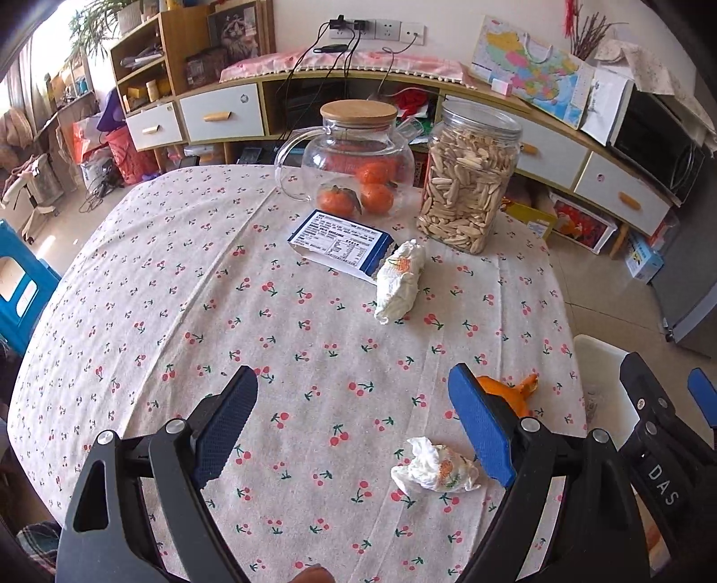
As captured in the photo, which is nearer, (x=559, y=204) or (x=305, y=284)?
(x=305, y=284)

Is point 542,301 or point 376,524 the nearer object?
point 376,524

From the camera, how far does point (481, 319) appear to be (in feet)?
0.794

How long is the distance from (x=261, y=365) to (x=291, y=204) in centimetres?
21.2

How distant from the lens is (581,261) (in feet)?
2.433

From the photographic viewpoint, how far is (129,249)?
0.978 feet

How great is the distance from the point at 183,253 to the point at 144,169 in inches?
52.42

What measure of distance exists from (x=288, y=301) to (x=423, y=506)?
21.0 centimetres

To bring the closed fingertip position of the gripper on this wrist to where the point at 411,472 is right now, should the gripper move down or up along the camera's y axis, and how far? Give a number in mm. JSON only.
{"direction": "down", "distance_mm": 82}

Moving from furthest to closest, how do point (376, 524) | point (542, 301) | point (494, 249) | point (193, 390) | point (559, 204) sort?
1. point (559, 204)
2. point (494, 249)
3. point (542, 301)
4. point (193, 390)
5. point (376, 524)

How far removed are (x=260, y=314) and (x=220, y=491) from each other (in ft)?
0.530

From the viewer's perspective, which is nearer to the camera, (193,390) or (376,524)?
(376,524)

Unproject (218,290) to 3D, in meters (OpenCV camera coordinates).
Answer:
(-0.136, -0.006, 0.256)

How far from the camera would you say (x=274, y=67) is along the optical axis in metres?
0.619

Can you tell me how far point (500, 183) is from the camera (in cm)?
22.0

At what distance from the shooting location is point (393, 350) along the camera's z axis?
0.226 meters

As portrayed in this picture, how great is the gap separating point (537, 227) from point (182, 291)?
916 millimetres

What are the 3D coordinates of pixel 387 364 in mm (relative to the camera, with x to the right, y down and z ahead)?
(28, 55, 219)

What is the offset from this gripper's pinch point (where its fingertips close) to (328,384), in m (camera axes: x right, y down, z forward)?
(-0.019, 0.034, 0.078)

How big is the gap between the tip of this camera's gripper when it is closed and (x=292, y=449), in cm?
10.1

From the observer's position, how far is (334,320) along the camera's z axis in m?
0.243

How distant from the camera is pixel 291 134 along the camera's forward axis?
79.0cm

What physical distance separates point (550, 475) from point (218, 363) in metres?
0.240

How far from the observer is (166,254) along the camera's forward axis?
0.286m

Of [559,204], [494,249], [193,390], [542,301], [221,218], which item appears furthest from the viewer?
[559,204]

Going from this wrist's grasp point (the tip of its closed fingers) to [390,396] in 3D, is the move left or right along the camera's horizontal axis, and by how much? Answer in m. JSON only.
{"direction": "right", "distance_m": 0.029}

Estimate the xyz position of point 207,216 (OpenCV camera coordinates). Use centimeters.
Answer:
(-19.6, -10.8, 32.4)
